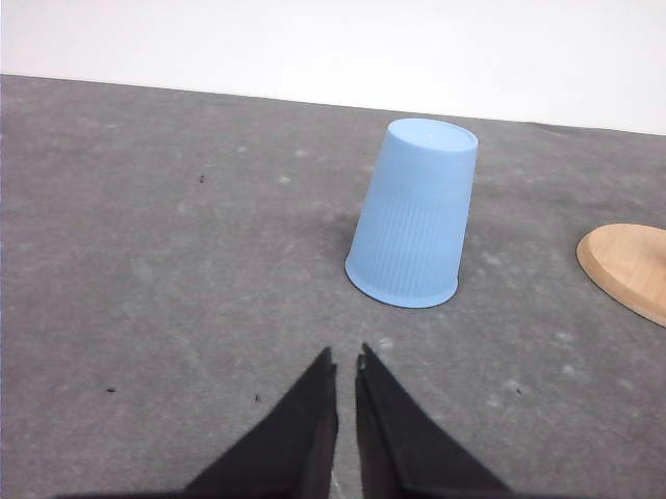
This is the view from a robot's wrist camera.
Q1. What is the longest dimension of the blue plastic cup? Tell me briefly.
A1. It's 12.7 centimeters long.

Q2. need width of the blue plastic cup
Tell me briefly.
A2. 6.8 centimeters, roughly.

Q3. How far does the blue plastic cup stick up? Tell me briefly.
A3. Its top is 11.1 centimeters up.

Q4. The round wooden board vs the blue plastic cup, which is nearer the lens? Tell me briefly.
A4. Looks like the blue plastic cup.

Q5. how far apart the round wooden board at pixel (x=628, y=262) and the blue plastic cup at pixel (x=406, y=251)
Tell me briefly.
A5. Close to 20.7 centimeters.

